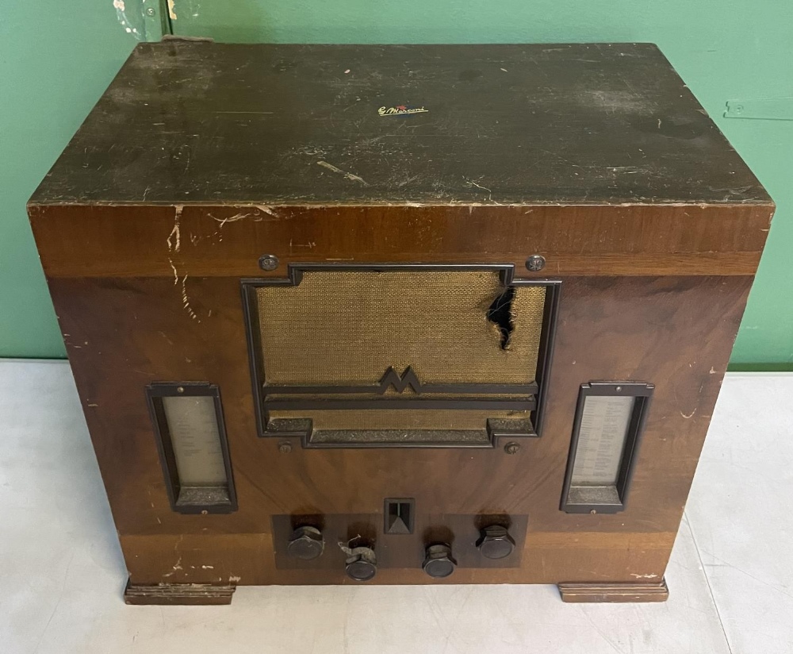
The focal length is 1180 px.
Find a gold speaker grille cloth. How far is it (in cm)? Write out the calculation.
Pixel: (397, 328)
Endpoints: (259, 325), (540, 328)
Apparent size = √((540 - 259)² + (328 - 325)²) = 281 px
Actual size ≈ 20.9 cm
Distance from the camera = focal length × actual size / apparent size = 1180 × 20.9 / 281 = 87.8 cm
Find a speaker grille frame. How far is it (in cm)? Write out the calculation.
Pixel: (407, 379)
Endpoints: (250, 367), (547, 377)
Apparent size = √((547 - 250)² + (377 - 367)²) = 297 px
Actual size ≈ 22.8 cm
Distance from the camera = focal length × actual size / apparent size = 1180 × 22.8 / 297 = 90.6 cm
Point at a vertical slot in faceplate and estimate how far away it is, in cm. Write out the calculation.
Pixel: (193, 447)
Endpoints: (177, 383), (208, 512)
Apparent size = √((208 - 177)² + (512 - 383)²) = 133 px
Actual size ≈ 10.5 cm
Distance from the camera = focal length × actual size / apparent size = 1180 × 10.5 / 133 = 93.2 cm
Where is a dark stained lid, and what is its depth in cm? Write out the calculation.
Pixel: (409, 146)
Endpoints: (82, 129), (725, 140)
Apparent size = √((725 - 82)² + (140 - 129)²) = 643 px
Actual size ≈ 49.2 cm
Distance from the camera = focal length × actual size / apparent size = 1180 × 49.2 / 643 = 90.3 cm
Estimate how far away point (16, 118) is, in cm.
112.1
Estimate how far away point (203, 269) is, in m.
0.838
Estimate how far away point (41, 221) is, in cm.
81.5
